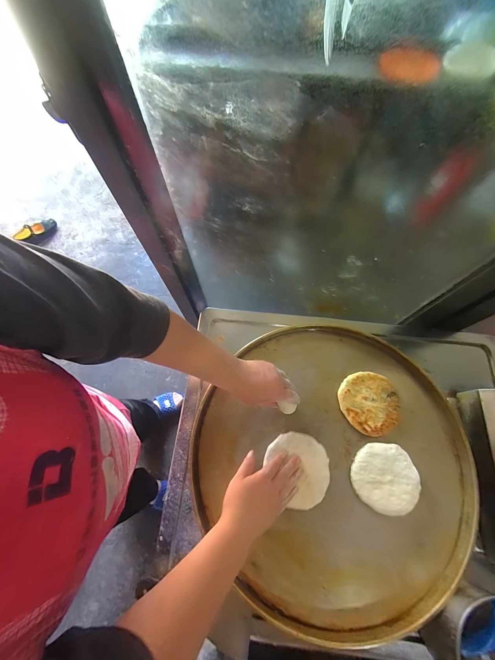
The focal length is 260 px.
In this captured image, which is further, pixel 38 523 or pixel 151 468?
pixel 151 468

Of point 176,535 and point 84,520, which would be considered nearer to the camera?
point 84,520

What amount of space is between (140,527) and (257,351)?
1.00 metres

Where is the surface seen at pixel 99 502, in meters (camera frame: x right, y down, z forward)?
(-0.164, 0.190, 0.283)

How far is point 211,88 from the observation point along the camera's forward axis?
11.77 inches

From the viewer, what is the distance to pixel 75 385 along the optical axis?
0.31 metres

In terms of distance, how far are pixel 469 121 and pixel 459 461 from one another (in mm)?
1306

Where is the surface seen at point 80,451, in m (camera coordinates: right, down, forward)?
(-0.173, 0.126, 0.266)

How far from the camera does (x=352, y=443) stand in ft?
1.69

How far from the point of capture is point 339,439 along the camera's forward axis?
0.52 metres

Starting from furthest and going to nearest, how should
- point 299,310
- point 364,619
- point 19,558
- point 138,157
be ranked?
point 299,310 → point 364,619 → point 138,157 → point 19,558

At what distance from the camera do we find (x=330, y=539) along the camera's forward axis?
0.45 metres

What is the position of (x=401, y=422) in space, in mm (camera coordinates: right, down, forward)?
(321, 193, 535)

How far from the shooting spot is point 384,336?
2.081ft

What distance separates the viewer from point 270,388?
1.414ft

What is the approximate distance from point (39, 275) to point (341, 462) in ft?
1.82

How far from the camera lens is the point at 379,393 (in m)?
0.53

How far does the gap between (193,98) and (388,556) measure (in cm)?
74.3

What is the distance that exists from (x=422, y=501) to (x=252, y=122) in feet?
2.23

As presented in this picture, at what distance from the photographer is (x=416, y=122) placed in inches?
41.25

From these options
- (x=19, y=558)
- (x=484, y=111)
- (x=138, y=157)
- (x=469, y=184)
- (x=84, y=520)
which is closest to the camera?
(x=19, y=558)

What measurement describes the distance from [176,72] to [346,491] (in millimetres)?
675

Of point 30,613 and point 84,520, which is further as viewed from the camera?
point 84,520
